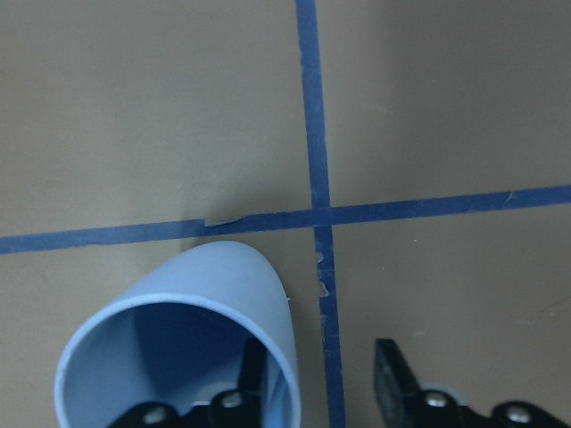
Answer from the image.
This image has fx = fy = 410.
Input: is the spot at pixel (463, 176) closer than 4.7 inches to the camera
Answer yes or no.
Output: no
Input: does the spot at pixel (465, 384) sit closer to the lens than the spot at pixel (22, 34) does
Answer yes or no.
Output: no
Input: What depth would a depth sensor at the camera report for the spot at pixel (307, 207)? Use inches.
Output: 9
